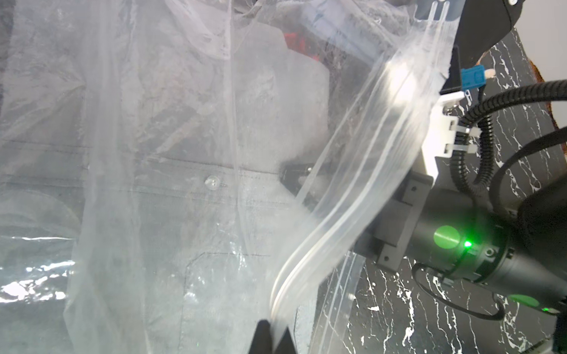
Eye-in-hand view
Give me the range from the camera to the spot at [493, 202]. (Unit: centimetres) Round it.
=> 18 centimetres
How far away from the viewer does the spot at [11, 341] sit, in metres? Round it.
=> 0.16 metres
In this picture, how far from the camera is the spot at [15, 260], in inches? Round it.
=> 7 inches
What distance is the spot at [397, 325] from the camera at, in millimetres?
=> 287 millimetres
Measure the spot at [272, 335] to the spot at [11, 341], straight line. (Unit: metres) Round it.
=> 0.21 metres
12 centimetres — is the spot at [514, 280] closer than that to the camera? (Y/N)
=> N
